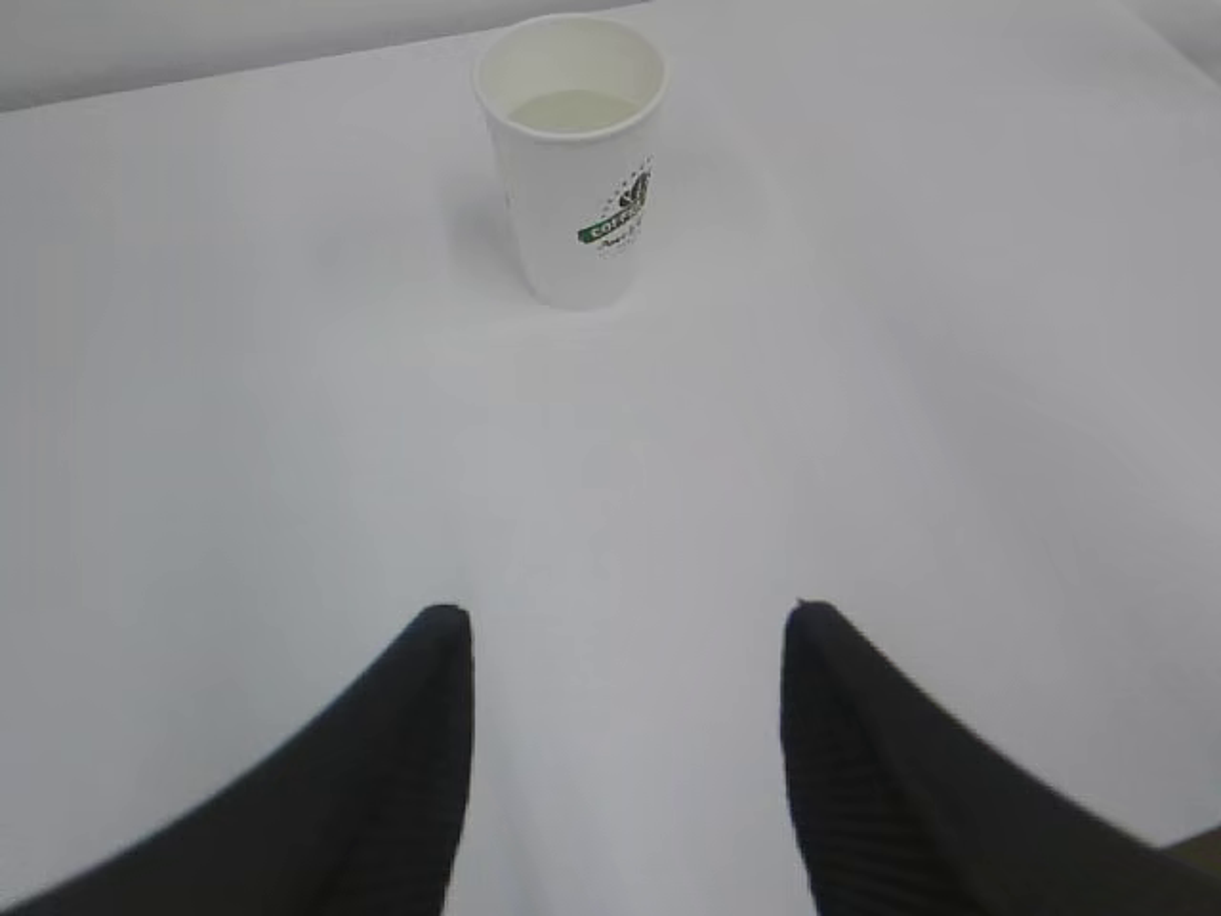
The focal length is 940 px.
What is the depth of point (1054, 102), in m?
0.572
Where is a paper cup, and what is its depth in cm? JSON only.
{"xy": [569, 86], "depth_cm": 45.5}
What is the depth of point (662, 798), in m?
0.338
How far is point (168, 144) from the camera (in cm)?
57.1
